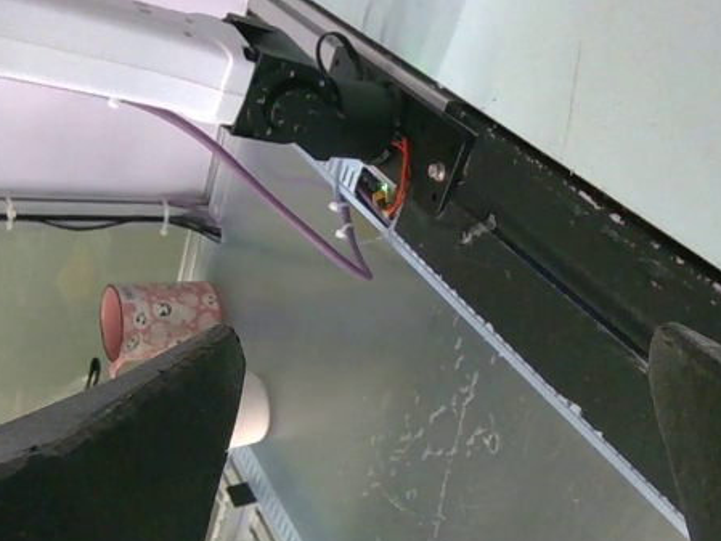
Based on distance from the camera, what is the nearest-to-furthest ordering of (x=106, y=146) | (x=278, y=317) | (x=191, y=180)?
(x=278, y=317) < (x=106, y=146) < (x=191, y=180)

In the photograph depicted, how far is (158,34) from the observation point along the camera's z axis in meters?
0.42

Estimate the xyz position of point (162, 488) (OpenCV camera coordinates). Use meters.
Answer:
(-0.031, 0.035, 0.115)

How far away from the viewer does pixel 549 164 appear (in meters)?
0.44

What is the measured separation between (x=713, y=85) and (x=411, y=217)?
0.26m

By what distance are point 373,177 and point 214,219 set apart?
32.8cm

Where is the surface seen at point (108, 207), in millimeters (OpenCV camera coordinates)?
(-284, -72, 826)

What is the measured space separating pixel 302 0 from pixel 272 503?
52.1cm

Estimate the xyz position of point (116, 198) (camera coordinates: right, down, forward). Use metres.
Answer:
(-0.280, -0.084, 0.839)

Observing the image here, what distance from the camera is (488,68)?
480 millimetres

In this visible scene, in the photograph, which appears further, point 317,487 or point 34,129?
point 34,129

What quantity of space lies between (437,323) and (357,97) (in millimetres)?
182

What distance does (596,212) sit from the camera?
1.332 feet

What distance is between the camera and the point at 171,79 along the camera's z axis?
43.5 centimetres

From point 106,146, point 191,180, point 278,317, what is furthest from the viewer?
point 191,180

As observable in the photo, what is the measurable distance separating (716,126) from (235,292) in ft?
1.95

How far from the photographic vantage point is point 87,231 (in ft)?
2.91

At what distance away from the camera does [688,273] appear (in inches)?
14.05

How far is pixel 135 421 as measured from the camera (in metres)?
0.10

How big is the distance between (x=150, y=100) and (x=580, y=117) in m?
0.27

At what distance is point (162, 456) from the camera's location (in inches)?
4.50

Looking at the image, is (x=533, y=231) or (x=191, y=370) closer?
(x=191, y=370)

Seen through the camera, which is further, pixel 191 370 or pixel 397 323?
pixel 397 323
